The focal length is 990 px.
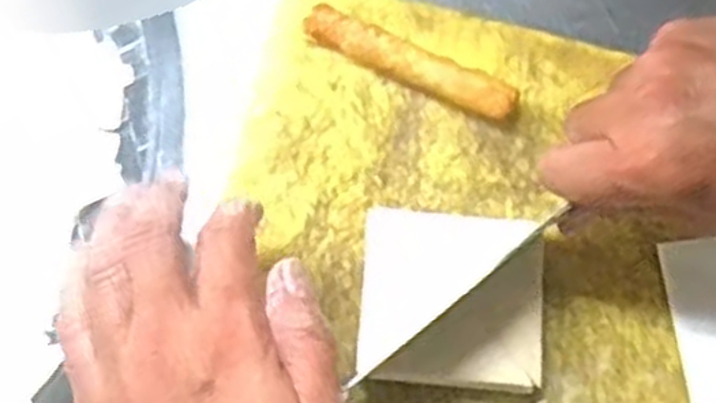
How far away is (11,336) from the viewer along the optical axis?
1.433 ft

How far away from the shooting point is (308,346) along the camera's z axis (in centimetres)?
36.3

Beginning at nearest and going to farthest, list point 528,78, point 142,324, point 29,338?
point 142,324, point 29,338, point 528,78

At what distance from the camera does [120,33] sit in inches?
18.81

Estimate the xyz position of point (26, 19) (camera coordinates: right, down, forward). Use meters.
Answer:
(-0.165, -0.091, 0.493)

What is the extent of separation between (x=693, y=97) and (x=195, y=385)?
217 mm

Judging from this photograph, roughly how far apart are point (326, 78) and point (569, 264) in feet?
0.47

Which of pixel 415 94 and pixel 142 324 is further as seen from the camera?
pixel 415 94

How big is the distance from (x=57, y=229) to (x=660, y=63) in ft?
0.90

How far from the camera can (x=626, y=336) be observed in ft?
1.46

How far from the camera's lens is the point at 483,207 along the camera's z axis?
46.2cm

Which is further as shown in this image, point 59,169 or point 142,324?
point 59,169

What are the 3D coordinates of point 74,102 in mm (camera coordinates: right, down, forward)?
(-136, -47, 474)

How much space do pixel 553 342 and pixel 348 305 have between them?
9.3cm

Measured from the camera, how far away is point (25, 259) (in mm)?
450

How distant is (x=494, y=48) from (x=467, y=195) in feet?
0.25

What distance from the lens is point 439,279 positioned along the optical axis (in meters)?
0.44

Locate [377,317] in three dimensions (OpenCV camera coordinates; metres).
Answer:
(0.008, 0.050, 0.431)

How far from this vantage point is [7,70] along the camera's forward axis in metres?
0.48

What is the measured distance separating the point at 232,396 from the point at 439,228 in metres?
0.14

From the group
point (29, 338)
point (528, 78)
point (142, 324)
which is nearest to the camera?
point (142, 324)

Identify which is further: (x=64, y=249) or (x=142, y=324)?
(x=64, y=249)

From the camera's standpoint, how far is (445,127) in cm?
47.2
